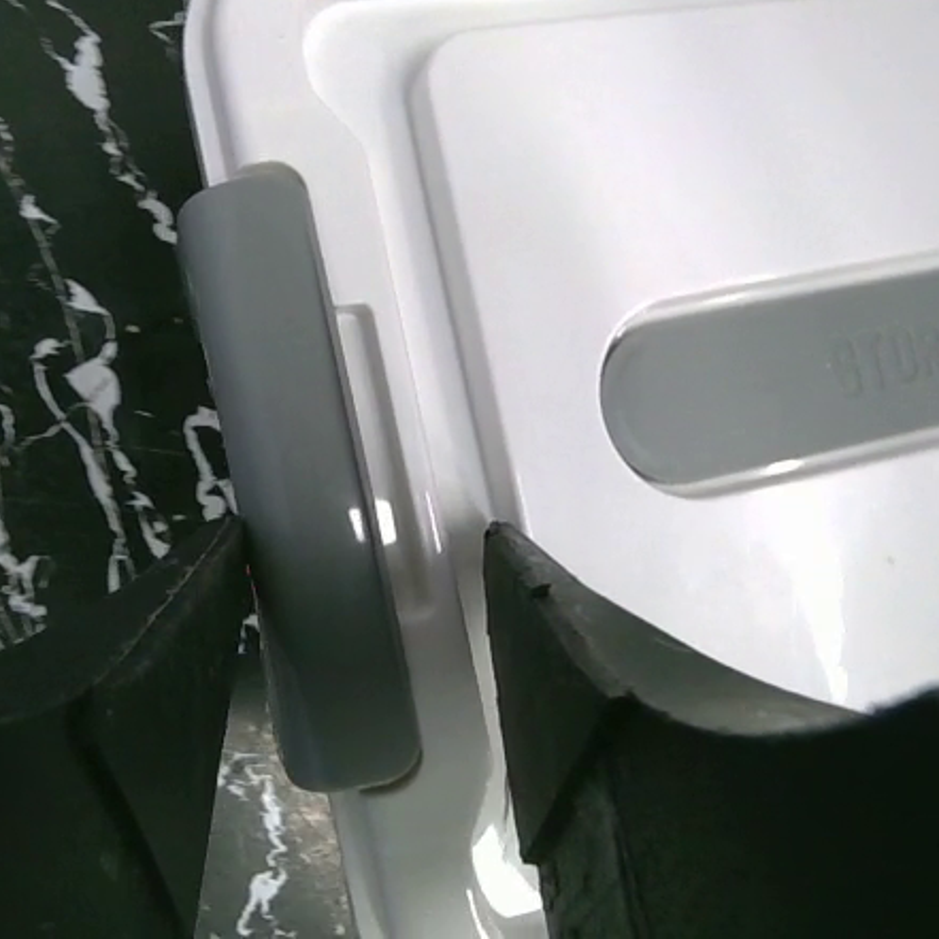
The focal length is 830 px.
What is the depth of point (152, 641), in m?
0.09
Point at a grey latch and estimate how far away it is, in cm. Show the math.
Location: (343, 714)
Edge pixels: (237, 179), (359, 787)
Size in pixels = √((359 - 237)² + (787 - 179)²) = 620 px
True size ≈ 9.7 cm
Distance from the camera = focal length × true size / size in pixels = 830 × 9.7 / 620 = 13.0 cm
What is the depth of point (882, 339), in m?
0.17
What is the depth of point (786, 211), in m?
0.17
